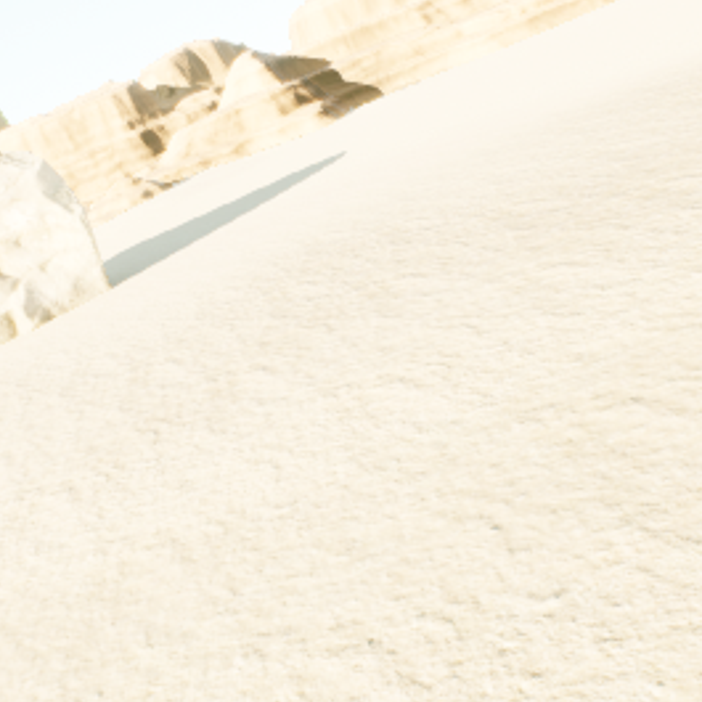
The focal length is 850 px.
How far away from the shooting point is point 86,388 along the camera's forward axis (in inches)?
723

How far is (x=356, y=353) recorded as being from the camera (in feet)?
43.8

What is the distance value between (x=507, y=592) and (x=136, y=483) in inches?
262

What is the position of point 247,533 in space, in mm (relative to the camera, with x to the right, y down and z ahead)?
(-1124, 1910, 9219)

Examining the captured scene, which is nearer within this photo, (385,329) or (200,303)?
(385,329)

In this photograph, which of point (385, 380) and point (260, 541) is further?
point (385, 380)

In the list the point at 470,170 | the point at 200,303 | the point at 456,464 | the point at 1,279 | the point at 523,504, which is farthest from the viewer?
the point at 1,279

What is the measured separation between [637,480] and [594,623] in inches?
67.1

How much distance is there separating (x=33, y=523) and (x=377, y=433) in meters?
5.29

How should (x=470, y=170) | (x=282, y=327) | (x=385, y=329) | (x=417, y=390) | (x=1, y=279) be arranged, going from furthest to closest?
(x=1, y=279)
(x=470, y=170)
(x=282, y=327)
(x=385, y=329)
(x=417, y=390)

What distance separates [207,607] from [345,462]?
2435mm

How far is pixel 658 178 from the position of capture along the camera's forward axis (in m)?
15.9

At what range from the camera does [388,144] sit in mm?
41363

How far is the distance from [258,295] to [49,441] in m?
6.46

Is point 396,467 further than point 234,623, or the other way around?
point 396,467

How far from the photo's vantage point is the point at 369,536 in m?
8.21

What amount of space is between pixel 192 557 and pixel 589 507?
425 centimetres

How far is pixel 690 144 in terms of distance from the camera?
17368mm

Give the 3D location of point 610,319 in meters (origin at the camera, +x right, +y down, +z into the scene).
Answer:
(3.21, -0.44, 10.71)

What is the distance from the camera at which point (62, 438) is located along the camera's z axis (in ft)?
50.6

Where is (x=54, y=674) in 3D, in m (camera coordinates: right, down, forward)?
(-2.80, 2.99, 8.15)

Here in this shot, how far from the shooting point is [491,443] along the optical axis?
8.95 meters

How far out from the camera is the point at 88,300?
103ft
